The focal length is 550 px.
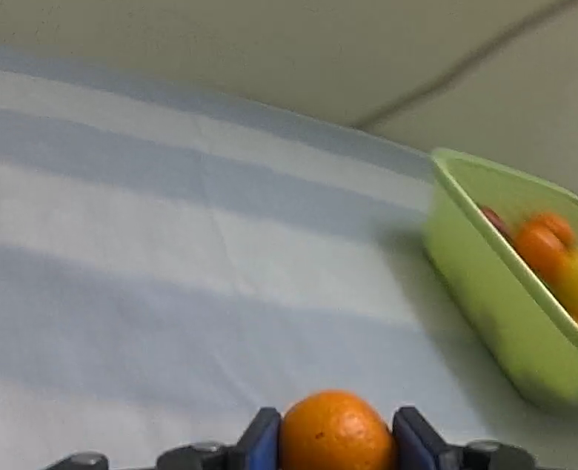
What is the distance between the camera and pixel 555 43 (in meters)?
0.455

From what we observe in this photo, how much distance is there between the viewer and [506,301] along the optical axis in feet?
0.792

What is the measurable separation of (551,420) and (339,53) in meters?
0.322

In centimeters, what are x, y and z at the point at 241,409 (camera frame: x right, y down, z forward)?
(-1.7, 5.9, 18.1)

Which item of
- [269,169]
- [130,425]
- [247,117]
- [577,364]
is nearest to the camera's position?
[130,425]

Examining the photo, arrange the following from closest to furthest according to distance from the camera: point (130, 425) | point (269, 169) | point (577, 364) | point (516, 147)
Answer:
1. point (130, 425)
2. point (577, 364)
3. point (269, 169)
4. point (516, 147)

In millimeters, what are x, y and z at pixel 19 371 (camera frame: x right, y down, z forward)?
(-87, 41, 158)

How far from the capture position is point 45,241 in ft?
0.684

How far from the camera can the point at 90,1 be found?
0.365 m

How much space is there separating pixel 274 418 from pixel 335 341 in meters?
0.092

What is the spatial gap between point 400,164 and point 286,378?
275 mm

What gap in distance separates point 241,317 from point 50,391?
8.4 cm

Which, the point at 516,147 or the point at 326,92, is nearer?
the point at 326,92

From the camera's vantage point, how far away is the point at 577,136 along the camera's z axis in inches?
20.72

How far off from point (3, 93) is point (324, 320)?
0.232 m

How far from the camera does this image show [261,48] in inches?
16.49

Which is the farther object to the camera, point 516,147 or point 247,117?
point 516,147

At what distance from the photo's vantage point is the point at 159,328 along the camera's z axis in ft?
0.644

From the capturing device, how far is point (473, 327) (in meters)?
0.273

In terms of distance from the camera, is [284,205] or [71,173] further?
[284,205]

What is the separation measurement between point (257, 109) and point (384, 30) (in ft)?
0.406

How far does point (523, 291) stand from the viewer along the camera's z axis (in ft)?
0.747

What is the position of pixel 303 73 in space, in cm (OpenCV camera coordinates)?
(1.0, -13.2, 43.9)
